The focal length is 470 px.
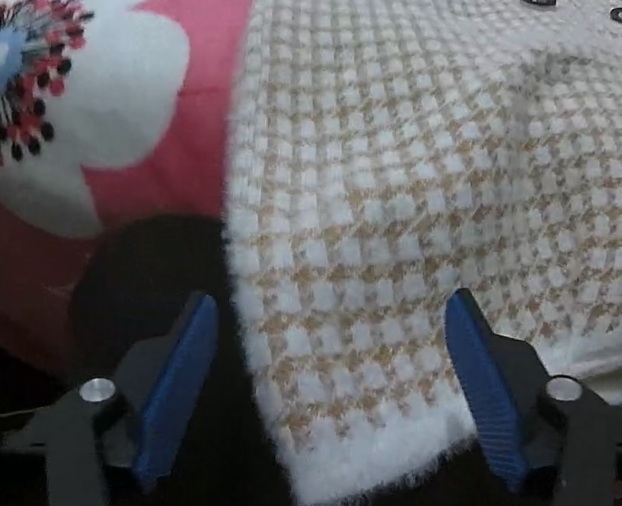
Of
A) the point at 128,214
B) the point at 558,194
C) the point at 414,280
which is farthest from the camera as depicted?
the point at 128,214

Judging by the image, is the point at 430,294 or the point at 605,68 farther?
the point at 605,68

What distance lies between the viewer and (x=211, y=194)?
217 mm

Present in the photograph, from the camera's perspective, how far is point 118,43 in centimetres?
22.4

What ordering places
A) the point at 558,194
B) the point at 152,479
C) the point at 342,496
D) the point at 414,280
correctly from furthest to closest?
the point at 558,194
the point at 414,280
the point at 342,496
the point at 152,479

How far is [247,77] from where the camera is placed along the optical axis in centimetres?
19.8

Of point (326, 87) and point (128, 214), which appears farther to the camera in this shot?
point (128, 214)

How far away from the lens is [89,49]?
22.2 cm

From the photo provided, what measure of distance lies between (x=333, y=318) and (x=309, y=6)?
0.574 ft

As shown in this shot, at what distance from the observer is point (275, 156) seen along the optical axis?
17.4 centimetres

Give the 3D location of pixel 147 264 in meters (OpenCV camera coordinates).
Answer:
(-0.065, 0.006, 0.180)

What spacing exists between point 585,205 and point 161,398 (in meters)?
0.17

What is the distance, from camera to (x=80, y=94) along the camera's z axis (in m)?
0.22

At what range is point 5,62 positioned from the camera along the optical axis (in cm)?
22.3

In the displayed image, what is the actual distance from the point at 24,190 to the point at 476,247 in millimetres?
250

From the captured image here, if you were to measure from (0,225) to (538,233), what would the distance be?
33.1cm

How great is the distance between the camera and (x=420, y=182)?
0.17 meters

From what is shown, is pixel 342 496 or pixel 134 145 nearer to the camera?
pixel 342 496

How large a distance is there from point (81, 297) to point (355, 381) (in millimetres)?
110

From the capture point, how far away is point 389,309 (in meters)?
0.15

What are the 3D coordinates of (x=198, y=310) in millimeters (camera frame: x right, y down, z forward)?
(-26, 14, 108)

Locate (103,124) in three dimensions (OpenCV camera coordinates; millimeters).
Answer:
(-109, -63, 220)

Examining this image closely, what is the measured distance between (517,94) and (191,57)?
0.16 meters
